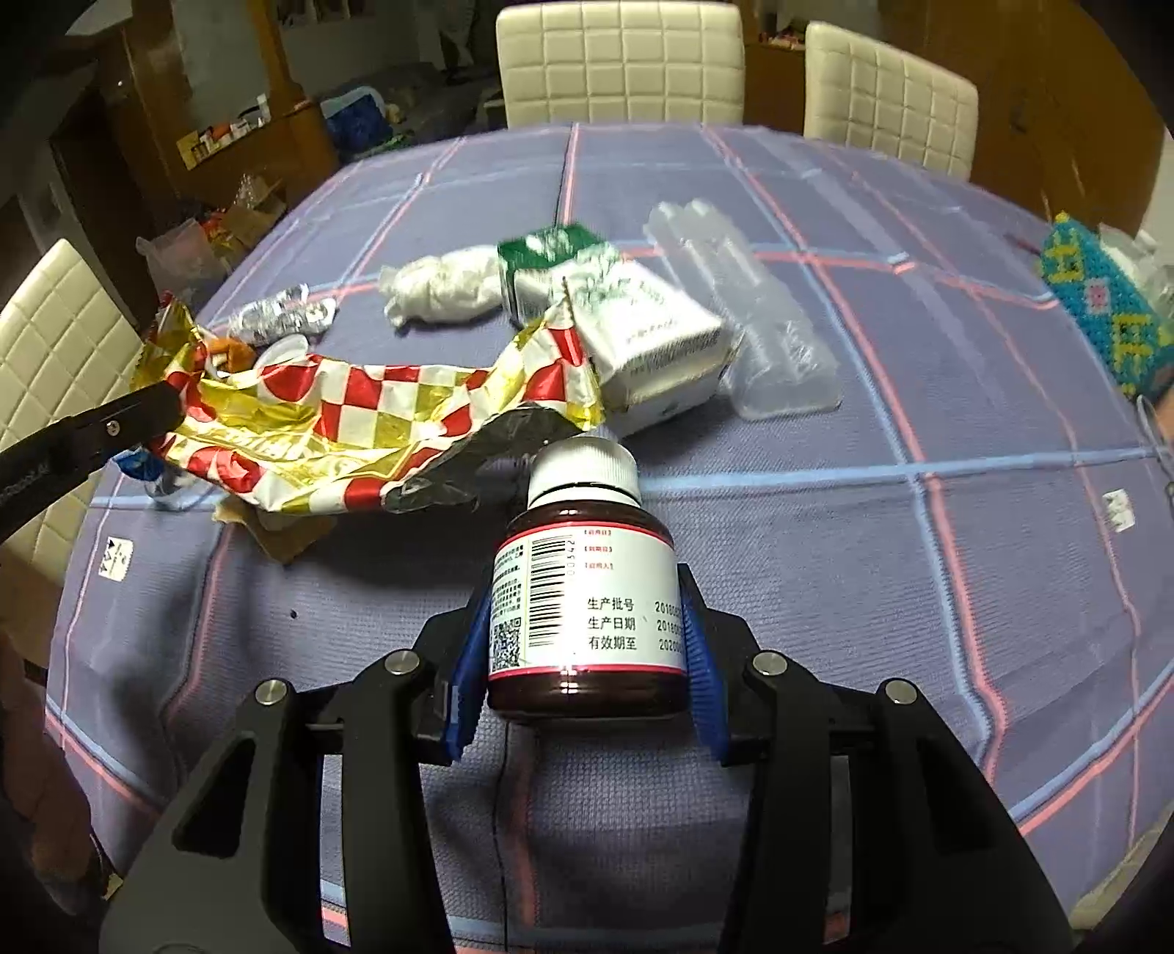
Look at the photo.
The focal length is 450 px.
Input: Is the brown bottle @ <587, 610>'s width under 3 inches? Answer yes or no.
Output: Yes.
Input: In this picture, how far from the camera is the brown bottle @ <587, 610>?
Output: 3.2 inches.
